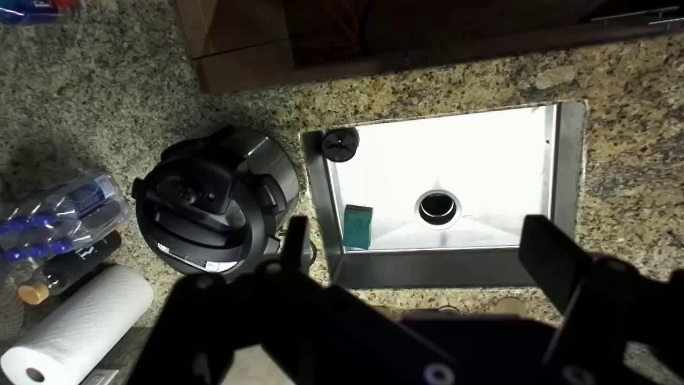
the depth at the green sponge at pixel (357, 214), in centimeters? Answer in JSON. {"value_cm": 101.3}
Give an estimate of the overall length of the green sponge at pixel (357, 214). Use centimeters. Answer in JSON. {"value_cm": 11.1}
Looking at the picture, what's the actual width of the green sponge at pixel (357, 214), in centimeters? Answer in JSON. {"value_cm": 7.0}
